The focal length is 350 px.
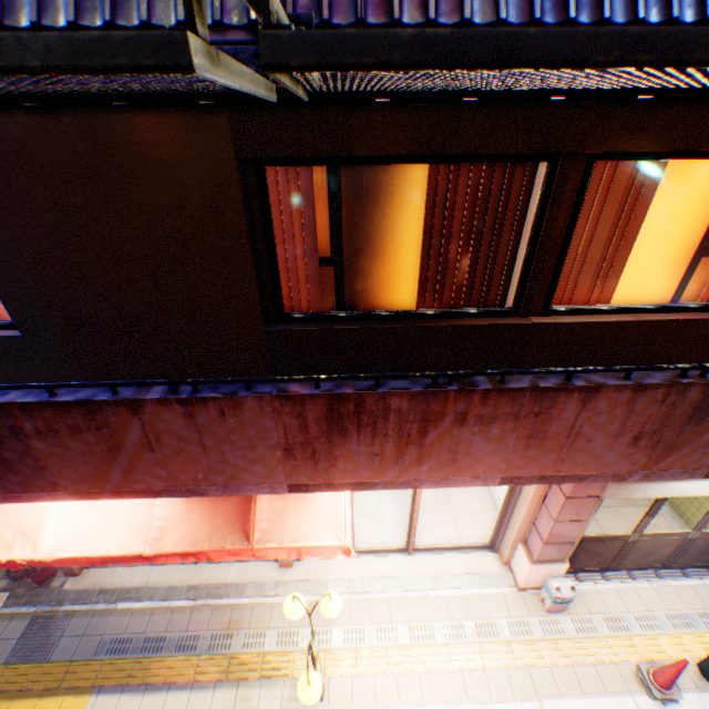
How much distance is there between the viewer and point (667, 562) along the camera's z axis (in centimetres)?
653

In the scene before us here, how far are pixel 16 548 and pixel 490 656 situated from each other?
22.6ft

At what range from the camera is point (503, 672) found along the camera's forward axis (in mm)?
5461

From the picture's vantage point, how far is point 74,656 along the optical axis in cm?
570

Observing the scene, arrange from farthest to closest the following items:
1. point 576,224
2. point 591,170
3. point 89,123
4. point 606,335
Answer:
point 606,335 → point 576,224 → point 591,170 → point 89,123

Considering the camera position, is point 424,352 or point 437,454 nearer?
point 437,454

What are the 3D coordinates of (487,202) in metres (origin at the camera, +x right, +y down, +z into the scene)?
(1.36, -1.55, 3.60)

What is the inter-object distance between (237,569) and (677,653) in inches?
295

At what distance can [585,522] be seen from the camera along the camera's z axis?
17.7 feet

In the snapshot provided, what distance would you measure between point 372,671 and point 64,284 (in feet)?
22.1

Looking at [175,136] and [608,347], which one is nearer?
[175,136]

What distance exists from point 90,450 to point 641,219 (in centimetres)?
573

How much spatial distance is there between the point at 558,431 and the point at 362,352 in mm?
2075

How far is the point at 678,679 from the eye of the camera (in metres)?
5.37

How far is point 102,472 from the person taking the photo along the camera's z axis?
309 centimetres

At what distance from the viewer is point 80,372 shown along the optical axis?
4.12 metres

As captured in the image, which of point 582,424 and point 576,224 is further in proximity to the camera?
point 576,224

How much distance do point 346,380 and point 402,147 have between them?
2.01 metres

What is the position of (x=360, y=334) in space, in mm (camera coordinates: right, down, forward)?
(68, -229, 3955)

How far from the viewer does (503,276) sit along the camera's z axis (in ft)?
13.1

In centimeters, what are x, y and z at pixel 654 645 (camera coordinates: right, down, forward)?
(484, 469, 572)

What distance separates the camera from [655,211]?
3.96 meters

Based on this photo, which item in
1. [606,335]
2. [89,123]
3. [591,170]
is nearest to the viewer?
[89,123]
